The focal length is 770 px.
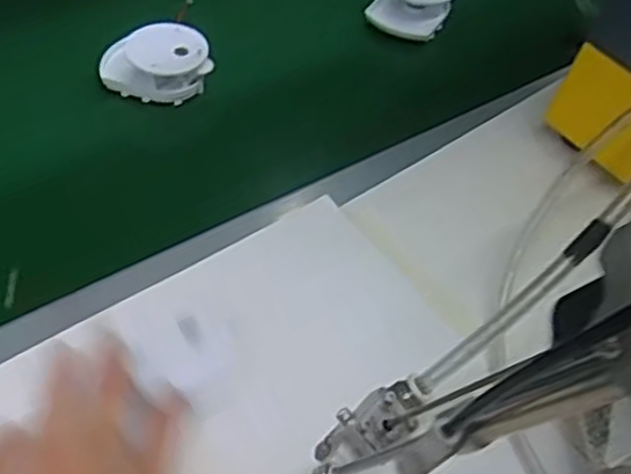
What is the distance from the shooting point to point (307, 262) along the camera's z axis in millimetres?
513

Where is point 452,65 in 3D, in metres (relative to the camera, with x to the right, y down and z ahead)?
(0.118, -0.152, 0.714)

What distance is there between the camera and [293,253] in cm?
51.7

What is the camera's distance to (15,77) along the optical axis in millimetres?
738

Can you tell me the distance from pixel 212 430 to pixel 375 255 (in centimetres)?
16.6

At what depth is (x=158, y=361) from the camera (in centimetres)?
42.8

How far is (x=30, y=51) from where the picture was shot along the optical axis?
74.2 cm

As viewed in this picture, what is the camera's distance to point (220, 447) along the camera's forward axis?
0.43 metres

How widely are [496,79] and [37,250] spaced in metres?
0.46

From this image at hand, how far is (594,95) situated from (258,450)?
0.35 metres

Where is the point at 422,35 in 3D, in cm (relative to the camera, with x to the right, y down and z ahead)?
(9.0, -17.5, 69.8)

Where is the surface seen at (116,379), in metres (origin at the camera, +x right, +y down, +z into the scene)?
(-0.100, 0.072, 0.378)

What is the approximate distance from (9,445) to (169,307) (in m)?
0.12

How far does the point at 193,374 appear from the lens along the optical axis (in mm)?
429

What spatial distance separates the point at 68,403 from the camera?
1.201 feet

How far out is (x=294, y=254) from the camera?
0.52 m

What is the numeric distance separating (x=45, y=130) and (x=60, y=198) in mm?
70
